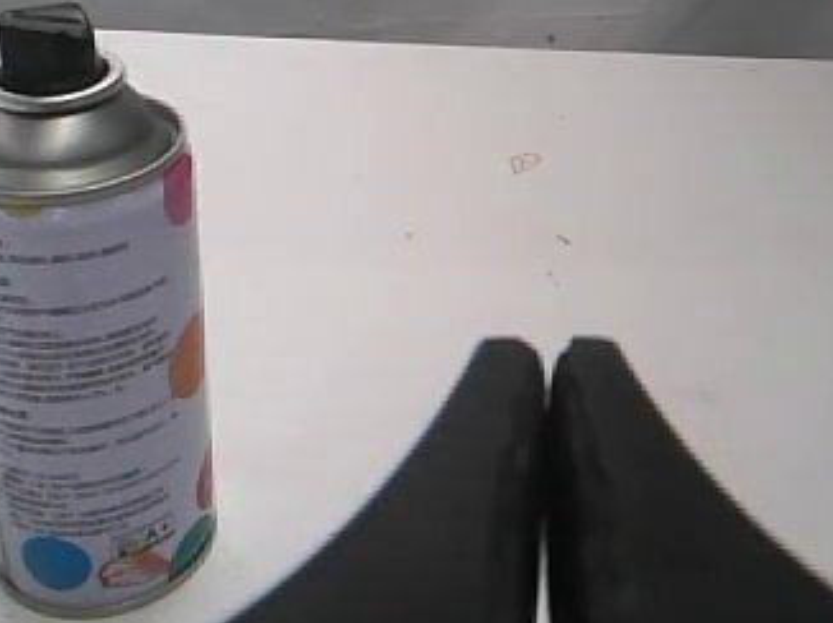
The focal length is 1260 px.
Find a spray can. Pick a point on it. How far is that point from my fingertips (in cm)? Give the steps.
Where the fingertips would meet: pixel (545, 495), depth: about 12.0 cm
Spray can: pixel (80, 333), depth: about 30.3 cm
Ahead = object depth - fingertip depth = 30.3 - 12.0 = 18.3 cm
Right of the fingertips: about -10.9 cm
Down from the fingertips: about 1.2 cm
Distance = sqrt(ahead^2 + right^2 + down^2) = sqrt(18.3^2 + (-10.9)^2 + 1.2^2) = 21.3 cm
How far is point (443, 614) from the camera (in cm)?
7.0
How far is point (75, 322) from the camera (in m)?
0.30
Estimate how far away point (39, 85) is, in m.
0.29
